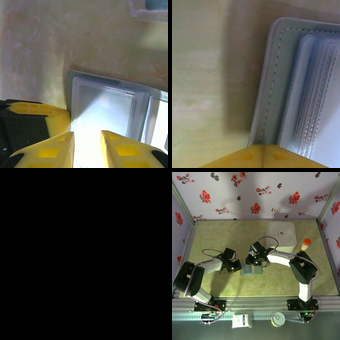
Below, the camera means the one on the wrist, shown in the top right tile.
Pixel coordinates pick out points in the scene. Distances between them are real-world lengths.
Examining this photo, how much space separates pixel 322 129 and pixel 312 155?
0.042 feet

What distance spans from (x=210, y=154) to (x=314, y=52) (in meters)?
0.05

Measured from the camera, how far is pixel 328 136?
101 millimetres

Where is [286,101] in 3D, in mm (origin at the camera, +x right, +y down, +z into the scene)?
(11, 7, 90)

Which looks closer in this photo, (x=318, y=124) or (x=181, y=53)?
(x=181, y=53)

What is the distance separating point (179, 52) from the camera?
71 millimetres

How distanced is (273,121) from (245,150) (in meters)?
0.02

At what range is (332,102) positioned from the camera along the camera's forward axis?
9.3 cm

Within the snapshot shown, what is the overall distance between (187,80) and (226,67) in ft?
0.04

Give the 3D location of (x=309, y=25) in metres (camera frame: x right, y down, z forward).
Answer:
(0.020, -0.021, 0.085)

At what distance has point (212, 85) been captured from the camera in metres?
0.08

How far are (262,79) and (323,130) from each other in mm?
35

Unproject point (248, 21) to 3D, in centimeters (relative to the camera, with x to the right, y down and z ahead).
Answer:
(-0.2, -2.1, 7.8)

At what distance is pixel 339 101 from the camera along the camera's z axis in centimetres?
9.5

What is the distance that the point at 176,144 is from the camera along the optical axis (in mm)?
82

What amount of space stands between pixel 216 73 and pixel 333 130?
0.06 meters

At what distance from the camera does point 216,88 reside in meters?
0.08

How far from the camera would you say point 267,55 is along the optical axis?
0.268 ft

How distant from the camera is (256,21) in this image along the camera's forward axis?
0.08m
